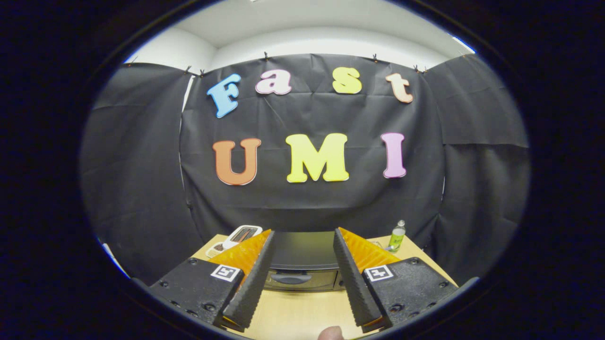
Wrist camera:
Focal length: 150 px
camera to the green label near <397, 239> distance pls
52.0 cm

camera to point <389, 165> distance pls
84.4 cm

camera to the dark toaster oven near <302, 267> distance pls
34.4 cm

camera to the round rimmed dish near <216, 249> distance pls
57.2 cm

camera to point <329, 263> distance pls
35.8 cm

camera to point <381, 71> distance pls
80.6 cm

